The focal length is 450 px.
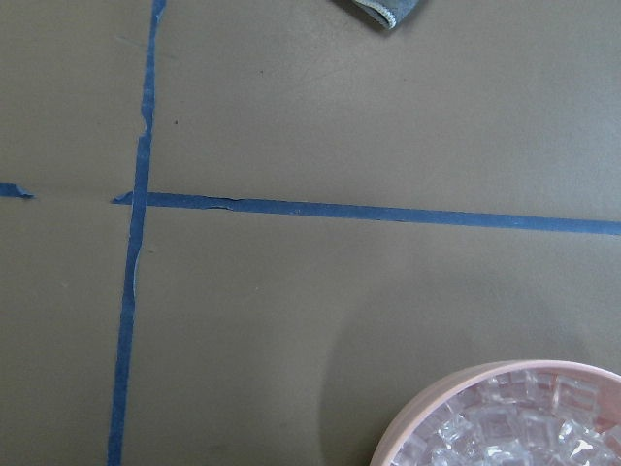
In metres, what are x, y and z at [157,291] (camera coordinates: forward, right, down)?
(0.320, -0.110, 0.043)

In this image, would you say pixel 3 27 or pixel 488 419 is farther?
pixel 3 27

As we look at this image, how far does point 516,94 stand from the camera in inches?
13.76

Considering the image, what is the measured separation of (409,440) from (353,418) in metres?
0.057

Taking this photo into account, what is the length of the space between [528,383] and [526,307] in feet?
0.260

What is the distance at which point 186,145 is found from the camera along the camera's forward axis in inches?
12.96

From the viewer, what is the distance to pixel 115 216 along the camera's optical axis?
1.056ft

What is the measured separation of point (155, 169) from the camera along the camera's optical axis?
1.071 ft

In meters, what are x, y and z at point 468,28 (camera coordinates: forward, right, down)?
(0.352, 0.123, -0.159)

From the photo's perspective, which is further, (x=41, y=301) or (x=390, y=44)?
(x=390, y=44)

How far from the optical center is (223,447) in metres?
0.314

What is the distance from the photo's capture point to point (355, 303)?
0.328 meters

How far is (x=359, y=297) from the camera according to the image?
329mm

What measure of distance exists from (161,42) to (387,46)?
171mm

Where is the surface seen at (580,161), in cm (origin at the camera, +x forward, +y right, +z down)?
(34.8, 20.9, -5.4)

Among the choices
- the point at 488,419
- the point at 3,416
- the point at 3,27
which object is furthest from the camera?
the point at 3,27

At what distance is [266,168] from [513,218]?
19.1cm

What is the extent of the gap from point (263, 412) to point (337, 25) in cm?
29.2

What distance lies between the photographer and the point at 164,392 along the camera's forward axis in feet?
1.031

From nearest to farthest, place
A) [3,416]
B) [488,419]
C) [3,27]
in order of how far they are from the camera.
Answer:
[488,419]
[3,416]
[3,27]

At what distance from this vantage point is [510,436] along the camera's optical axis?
27.4cm

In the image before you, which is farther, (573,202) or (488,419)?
(573,202)

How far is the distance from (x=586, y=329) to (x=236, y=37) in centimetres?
34.4
